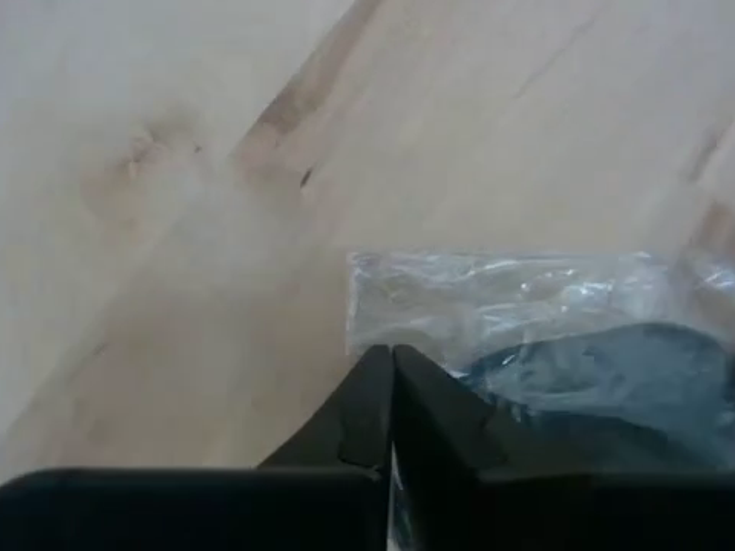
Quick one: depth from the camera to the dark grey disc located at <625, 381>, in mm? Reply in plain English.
The camera is separated from the dark grey disc located at <625, 381> by 117 mm.
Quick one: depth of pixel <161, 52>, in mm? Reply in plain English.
The camera is separated from pixel <161, 52> by 107 mm.
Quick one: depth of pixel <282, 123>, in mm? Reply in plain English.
The camera is separated from pixel <282, 123> by 110 mm.
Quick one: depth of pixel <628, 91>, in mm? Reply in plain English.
The camera is separated from pixel <628, 91> by 122 mm.
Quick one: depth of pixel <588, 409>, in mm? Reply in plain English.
The camera is separated from pixel <588, 409> by 116 mm.
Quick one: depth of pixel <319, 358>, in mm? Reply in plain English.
The camera is separated from pixel <319, 358> by 108 mm.
